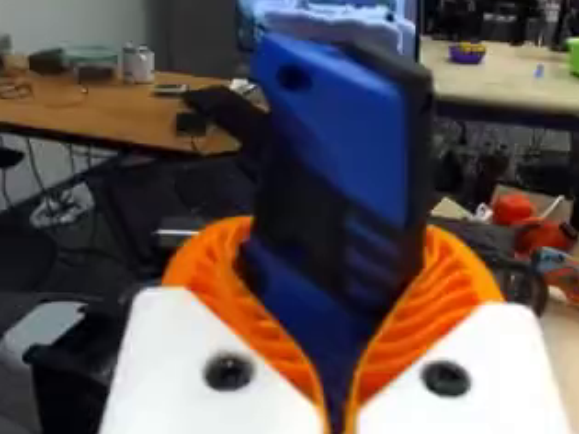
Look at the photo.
Prompt: Looking at this photo, what's the depth of pixel x=221, y=100?
Response: That's 1.73 metres.

Prompt: how far pixel x=533, y=166 from pixel x=6, y=21
Response: About 2.12 metres.

Prompt: Which has the larger depth value, pixel x=37, y=65 or pixel x=61, y=339?
Response: Pixel x=37, y=65.

Prompt: For this image, determine the depth of pixel x=537, y=91.
Response: It's about 2.06 metres away.

